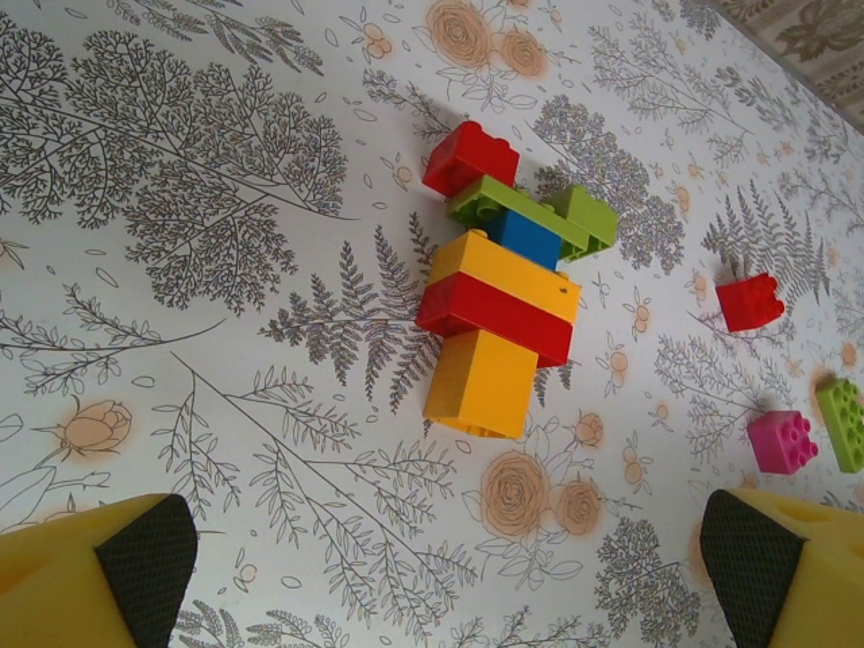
Input: Tell me how to nudge the arm so it's aiming right at the lime-green brick located at (574, 203). Spell it out.
Output: six centimetres to the right / one centimetre up
Input: Tell me how to nudge the arm so it's aiming right at the blue brick located at (510, 230). Spell it out.
Output: three centimetres to the right / one centimetre up
Input: Distance, please: fingertips to the magenta square located at (785, 448). Spell it out.
Output: thirty-two centimetres
